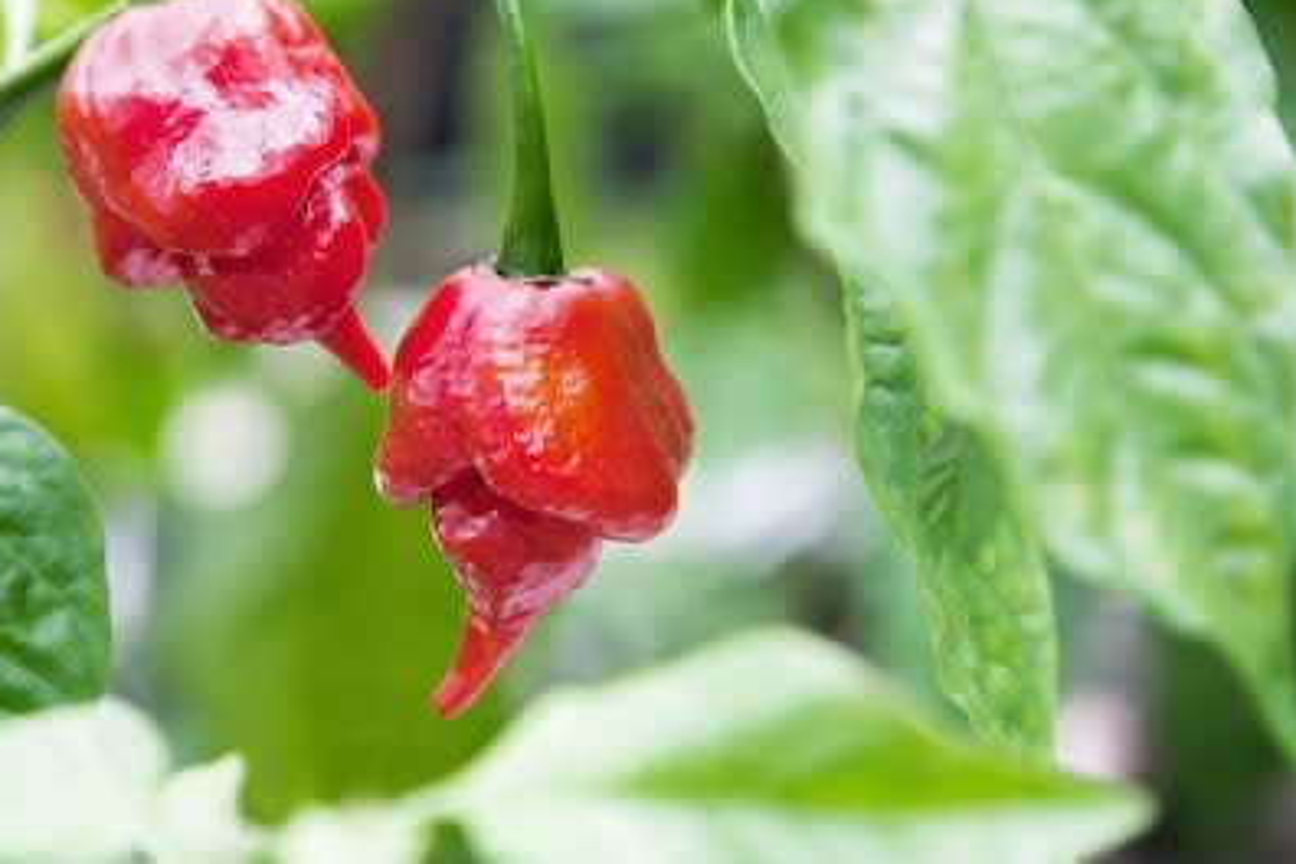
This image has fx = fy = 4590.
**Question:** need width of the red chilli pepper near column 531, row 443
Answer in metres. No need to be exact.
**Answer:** The width across the red chilli pepper near column 531, row 443 works out to 0.04 metres.

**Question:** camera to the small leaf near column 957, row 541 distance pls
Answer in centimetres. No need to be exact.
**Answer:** Measured from the camera, the small leaf near column 957, row 541 is 53 centimetres away.

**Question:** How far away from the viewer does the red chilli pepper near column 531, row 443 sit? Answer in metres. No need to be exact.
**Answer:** The red chilli pepper near column 531, row 443 sits 0.56 metres from the camera.

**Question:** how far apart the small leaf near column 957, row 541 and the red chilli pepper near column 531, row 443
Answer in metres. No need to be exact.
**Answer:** Measured in 3D, the distance from the small leaf near column 957, row 541 to the red chilli pepper near column 531, row 443 is 0.06 metres.

